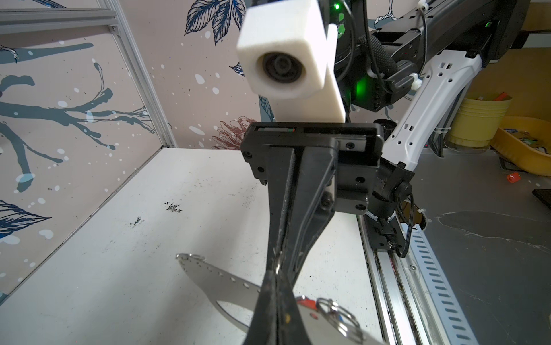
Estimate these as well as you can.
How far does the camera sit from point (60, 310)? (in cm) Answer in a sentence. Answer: Along the camera's viewing axis, point (60, 310) is 36.4 cm out.
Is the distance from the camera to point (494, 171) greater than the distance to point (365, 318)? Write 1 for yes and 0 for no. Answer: 1
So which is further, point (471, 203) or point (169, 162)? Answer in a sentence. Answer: When point (471, 203) and point (169, 162) are compared by camera distance, the farther is point (169, 162).
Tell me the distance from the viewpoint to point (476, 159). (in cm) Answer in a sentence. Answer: The range from the camera to point (476, 159) is 60.5 cm.
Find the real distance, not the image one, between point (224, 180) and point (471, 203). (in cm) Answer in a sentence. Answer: The vector from point (224, 180) to point (471, 203) has a length of 66.7 cm.
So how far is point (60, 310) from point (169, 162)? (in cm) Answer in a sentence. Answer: The distance separating point (60, 310) and point (169, 162) is roughly 44.1 cm.
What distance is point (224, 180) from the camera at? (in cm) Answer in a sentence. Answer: The distance from the camera to point (224, 180) is 61.7 cm.
